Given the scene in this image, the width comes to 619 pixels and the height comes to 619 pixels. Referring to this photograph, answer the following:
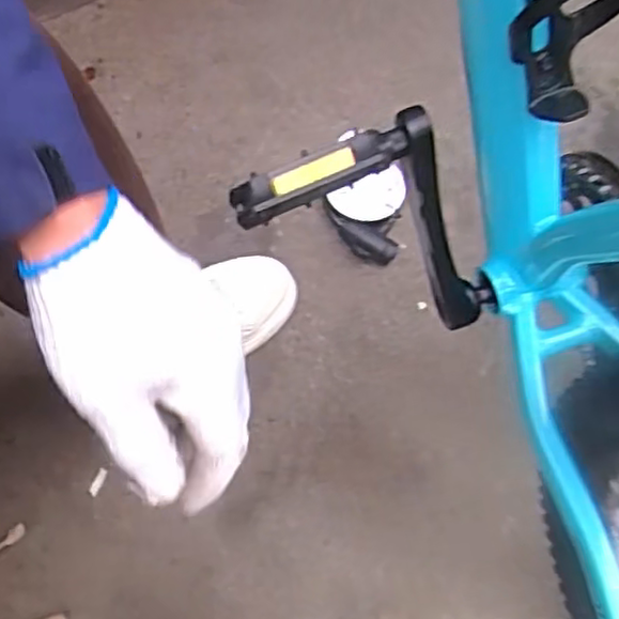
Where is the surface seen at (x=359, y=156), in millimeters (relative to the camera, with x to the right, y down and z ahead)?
(25, -80, 393)

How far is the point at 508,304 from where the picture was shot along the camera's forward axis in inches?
21.90

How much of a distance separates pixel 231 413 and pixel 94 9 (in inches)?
32.74

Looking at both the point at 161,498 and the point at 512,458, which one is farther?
the point at 512,458

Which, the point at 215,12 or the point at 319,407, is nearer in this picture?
the point at 319,407

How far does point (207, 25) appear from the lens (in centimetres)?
97.7

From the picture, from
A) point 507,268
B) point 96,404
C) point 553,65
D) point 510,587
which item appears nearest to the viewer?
point 96,404

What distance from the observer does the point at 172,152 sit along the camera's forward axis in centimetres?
91.2

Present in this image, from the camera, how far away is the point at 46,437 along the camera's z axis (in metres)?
0.778

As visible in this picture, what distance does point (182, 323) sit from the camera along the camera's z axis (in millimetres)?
332

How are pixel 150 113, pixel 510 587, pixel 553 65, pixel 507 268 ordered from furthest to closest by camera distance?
1. pixel 150 113
2. pixel 510 587
3. pixel 507 268
4. pixel 553 65

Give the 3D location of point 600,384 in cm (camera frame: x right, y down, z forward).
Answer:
(18.8, 5.1, 48.7)

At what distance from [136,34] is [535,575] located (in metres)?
0.833

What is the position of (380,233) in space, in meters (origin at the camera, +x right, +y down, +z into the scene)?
(0.082, -0.089, 0.886)

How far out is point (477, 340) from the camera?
87.7 centimetres

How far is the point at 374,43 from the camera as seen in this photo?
0.995m

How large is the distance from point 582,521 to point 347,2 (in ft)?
2.513

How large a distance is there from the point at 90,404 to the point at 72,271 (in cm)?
5.9

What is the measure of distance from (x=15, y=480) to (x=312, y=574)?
1.149ft

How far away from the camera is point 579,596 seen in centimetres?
54.0

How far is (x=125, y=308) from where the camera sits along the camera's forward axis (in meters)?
0.317

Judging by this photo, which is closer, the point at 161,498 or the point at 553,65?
the point at 161,498

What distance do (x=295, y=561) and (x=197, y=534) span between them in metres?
0.113
